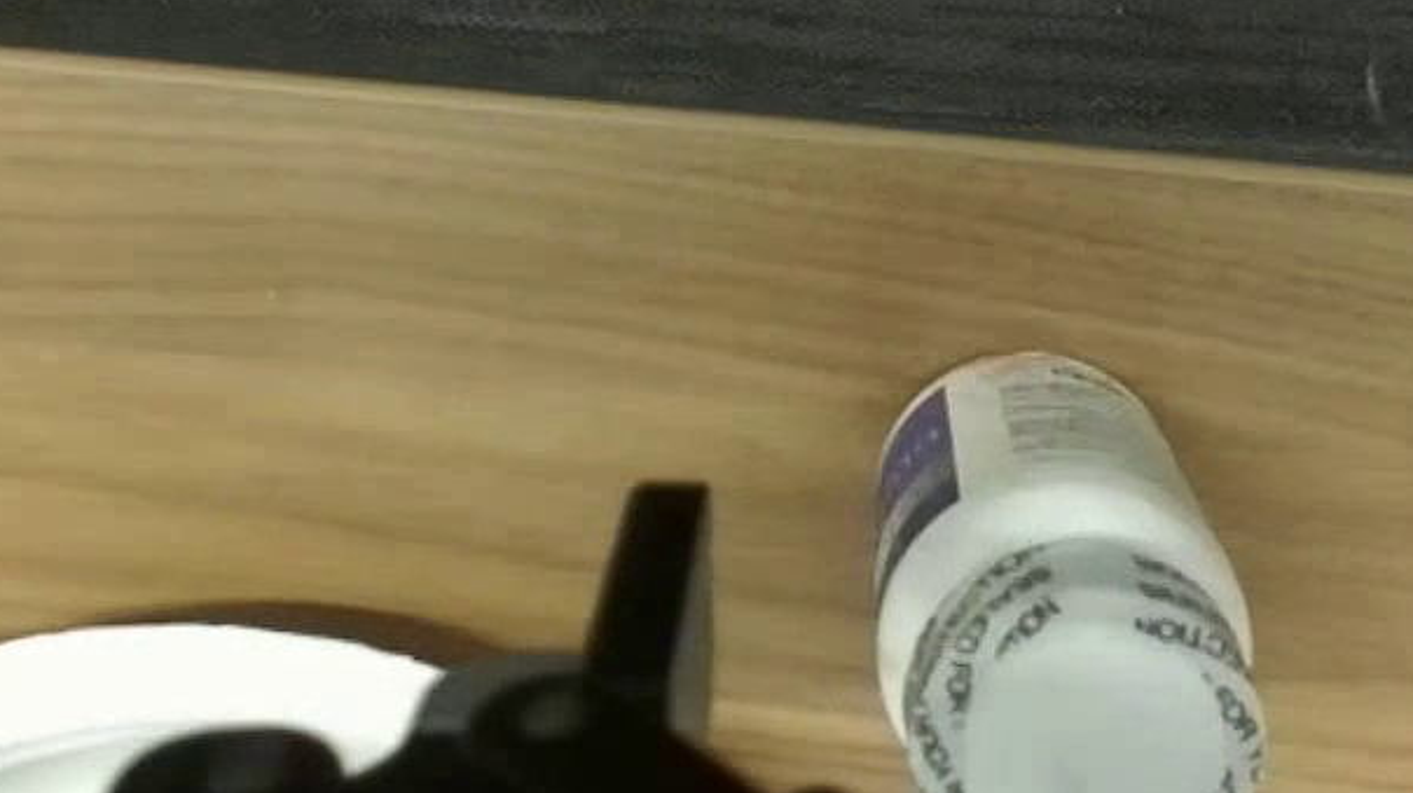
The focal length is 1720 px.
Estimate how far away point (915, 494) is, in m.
0.231
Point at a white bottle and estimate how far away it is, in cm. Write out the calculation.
Location: (1084, 733)
Edges: (876, 657), (1245, 606)
Apparent span = sqrt((1245 - 876)^2 + (657 - 606)^2) = 373 px
True span ≈ 4.4 cm
Distance = focal length * true span / apparent span = 1720 * 4.4 / 373 = 20.3 cm
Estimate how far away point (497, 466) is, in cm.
27.1
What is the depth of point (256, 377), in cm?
26.8
